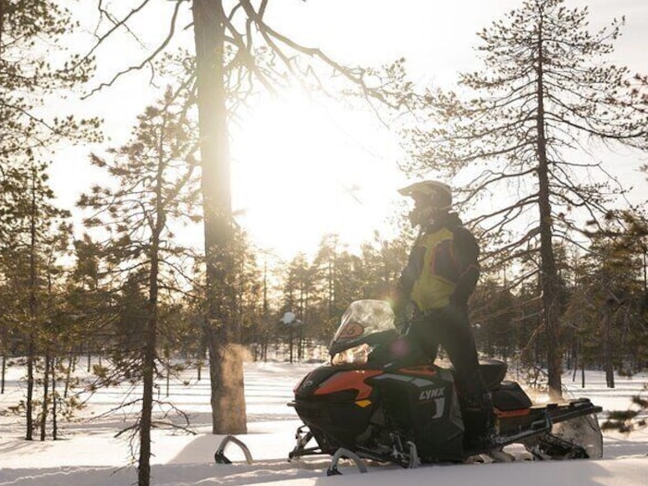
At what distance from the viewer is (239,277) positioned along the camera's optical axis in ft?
18.9

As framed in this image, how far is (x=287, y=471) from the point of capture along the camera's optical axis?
581cm

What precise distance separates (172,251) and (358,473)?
2.14m

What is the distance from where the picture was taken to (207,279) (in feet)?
17.6

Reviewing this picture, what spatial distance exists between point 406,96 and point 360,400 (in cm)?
705

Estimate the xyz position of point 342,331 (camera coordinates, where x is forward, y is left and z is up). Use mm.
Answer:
(5706, -149, -709)

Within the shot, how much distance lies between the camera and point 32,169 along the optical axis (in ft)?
46.2

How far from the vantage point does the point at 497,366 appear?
242 inches

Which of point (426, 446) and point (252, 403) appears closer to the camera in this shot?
point (426, 446)

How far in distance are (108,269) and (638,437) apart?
10.6 meters

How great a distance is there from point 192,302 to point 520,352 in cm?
1204

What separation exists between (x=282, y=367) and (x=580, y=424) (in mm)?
59714

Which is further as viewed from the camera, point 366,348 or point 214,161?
point 214,161

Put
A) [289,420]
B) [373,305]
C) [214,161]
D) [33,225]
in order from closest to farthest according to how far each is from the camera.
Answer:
[373,305] → [214,161] → [33,225] → [289,420]

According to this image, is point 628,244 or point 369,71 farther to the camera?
point 369,71

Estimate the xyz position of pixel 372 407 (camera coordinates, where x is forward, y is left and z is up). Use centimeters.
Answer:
(550, -37, -127)

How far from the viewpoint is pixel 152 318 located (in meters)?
4.98

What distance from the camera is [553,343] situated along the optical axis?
15.8 metres

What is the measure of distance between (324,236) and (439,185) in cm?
6787

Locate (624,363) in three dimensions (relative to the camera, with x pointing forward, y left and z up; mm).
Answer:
(4691, -2004, -805)

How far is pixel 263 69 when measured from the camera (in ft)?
37.4

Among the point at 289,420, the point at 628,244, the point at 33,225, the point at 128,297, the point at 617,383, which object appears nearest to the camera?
the point at 628,244

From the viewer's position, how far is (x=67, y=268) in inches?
213
